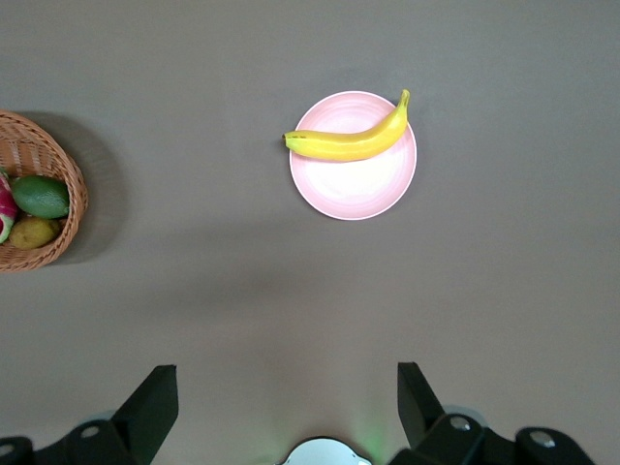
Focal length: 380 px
Check: pixel (187, 136) nearer than 100 centimetres to camera? Yes
If you measured straight from pixel (257, 24) to pixel (390, 45) with a ruler, what would you get? Answer in a sentence. The real-world distance between pixel (257, 24) and pixel (390, 45) is approximately 20.7 centimetres.
Now find how far pixel (417, 15) is from pixel (462, 117). Answer in a sentence. Measured in 3D, the distance from pixel (462, 117) to pixel (417, 15) is 17.0 centimetres.
Estimate depth: pixel (257, 24). Answer in a sentence. In this image, the depth of pixel (257, 24) is roughly 56.8 centimetres.
Tell me the distance from the viewpoint to pixel (137, 238). Answer in a sentence. From where the picture was taken, pixel (137, 238) is about 63.9 centimetres away.
distance from camera to pixel (358, 324)? Answer in a sentence. The camera is separated from pixel (358, 324) by 66.7 centimetres.
What is the depth value of pixel (462, 117)? Answer in a sentence. Pixel (462, 117) is at a depth of 59.3 centimetres.
What's the depth of pixel (417, 15) in this frame? Answer in a sentence. Along the camera's viewing axis, pixel (417, 15) is 56.2 centimetres out.
